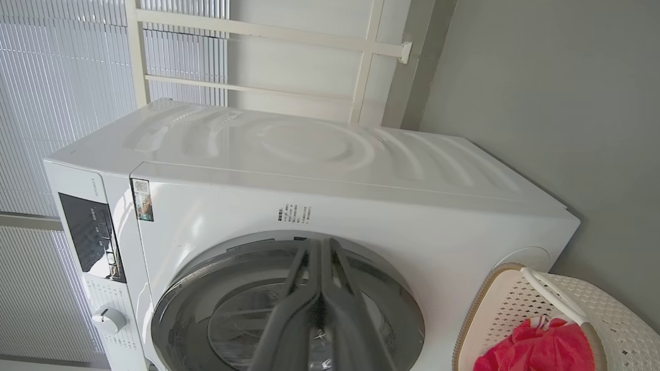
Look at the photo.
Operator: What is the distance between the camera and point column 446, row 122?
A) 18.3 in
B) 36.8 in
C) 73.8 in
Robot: B)
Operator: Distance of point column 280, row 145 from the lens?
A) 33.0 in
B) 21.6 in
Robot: B)
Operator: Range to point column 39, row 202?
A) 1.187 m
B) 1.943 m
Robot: A)
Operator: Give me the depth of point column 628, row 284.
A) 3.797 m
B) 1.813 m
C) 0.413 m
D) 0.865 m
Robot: C)
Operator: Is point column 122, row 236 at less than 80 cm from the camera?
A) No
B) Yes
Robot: B)
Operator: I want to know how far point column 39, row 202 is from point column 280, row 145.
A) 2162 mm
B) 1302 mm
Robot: B)
